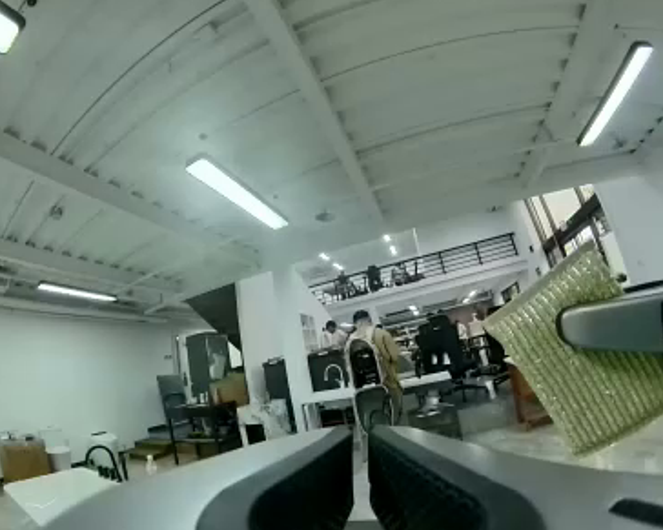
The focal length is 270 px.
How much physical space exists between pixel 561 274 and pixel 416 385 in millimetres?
2913

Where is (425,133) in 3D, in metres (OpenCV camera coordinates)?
(0.796, -1.164, 2.235)

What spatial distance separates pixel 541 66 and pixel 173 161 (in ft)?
9.582

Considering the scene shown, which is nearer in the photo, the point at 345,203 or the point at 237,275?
the point at 345,203

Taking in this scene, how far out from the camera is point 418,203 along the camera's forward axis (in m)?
3.352

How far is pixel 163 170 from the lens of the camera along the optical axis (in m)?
2.085

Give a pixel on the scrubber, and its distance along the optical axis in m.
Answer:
(580, 368), 0.126 m

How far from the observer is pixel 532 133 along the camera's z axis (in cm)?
225.2

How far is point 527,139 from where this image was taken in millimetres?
2331

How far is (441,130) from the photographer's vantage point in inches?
86.34

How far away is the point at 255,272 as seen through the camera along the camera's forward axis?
4014mm

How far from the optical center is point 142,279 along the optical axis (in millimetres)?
3571

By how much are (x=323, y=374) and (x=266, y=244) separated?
1.888m

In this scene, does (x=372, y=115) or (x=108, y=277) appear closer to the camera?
(x=372, y=115)

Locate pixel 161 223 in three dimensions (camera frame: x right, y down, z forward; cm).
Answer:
(-165.4, -43.0, 249.9)

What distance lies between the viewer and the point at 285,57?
129.4cm

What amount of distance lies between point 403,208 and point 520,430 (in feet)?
9.586

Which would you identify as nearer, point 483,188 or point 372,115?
point 372,115
